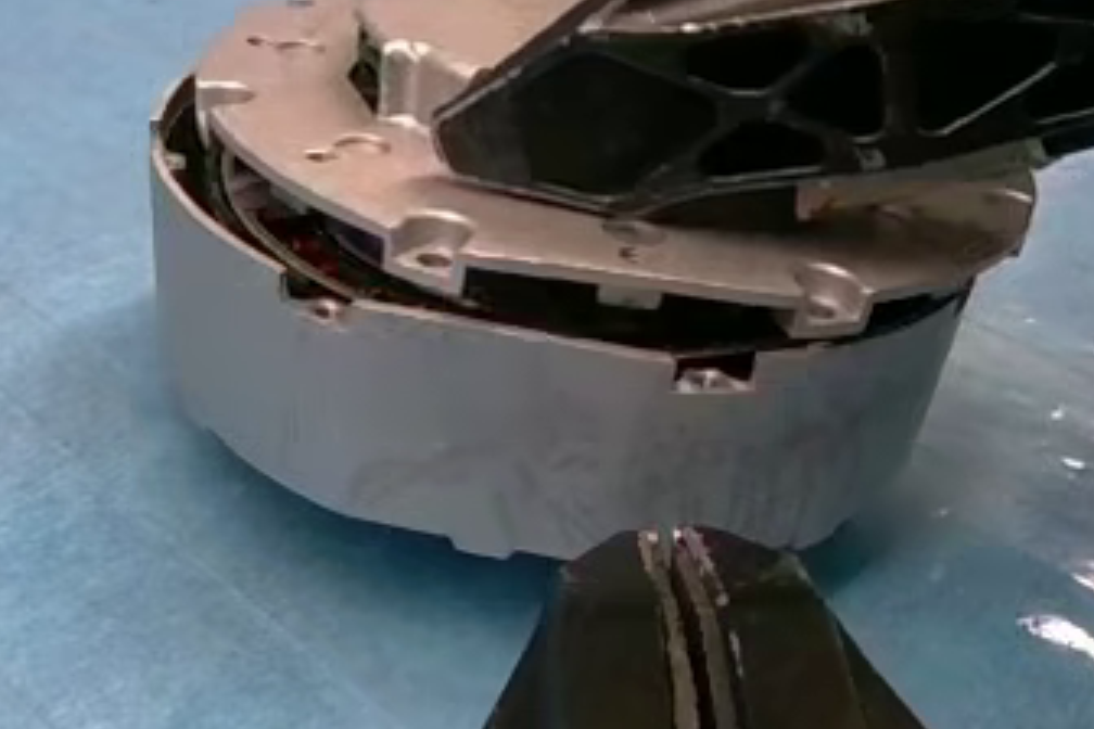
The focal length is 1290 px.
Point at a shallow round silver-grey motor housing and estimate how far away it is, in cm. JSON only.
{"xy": [493, 372], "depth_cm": 11.6}
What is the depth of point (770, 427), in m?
0.12
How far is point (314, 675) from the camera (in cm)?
12.8
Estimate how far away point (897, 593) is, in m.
0.15
